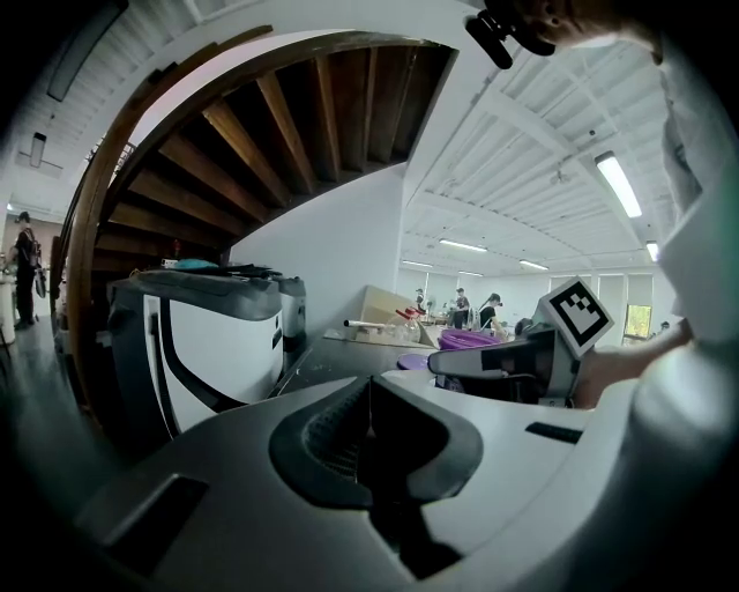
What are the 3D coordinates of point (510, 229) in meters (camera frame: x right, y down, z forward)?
(2.701, -1.170, 2.647)

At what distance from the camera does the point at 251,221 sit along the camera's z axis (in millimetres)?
1433

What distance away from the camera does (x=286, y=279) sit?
1.207 metres

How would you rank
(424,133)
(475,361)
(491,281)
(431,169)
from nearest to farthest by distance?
(475,361)
(424,133)
(431,169)
(491,281)

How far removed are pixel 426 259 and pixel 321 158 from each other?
13.971 feet

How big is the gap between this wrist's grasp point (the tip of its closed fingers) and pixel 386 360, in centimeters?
54.6

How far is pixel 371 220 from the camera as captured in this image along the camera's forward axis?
5.451 ft

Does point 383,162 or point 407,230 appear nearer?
point 383,162

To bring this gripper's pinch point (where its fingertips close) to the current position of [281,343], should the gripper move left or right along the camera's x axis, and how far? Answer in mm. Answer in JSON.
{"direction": "left", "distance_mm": 401}

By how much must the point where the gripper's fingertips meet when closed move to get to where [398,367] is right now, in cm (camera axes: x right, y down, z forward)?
(10.0, 20.6, 45.7)

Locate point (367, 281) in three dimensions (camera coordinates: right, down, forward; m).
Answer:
(0.004, -0.100, 1.716)

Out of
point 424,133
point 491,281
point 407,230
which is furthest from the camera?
point 491,281

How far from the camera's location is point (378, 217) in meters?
1.673

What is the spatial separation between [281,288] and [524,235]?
4166 millimetres

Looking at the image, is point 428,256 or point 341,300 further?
point 428,256

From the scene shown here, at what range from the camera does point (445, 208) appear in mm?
2328

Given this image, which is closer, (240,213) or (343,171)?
(240,213)

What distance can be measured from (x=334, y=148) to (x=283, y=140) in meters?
0.422

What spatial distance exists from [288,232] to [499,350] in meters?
1.792

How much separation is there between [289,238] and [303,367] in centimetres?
143.9

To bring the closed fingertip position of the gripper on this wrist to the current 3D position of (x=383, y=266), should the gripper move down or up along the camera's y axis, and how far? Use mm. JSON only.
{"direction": "up", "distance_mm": 306}

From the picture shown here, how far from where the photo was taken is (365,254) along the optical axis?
5.538ft

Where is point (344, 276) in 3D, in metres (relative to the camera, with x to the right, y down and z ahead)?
(-0.220, -0.143, 1.678)

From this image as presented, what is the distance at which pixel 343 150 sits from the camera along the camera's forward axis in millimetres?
1241

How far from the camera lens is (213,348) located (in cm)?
37.9

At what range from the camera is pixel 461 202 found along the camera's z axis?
7.659 ft

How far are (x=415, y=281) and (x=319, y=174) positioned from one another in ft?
14.592
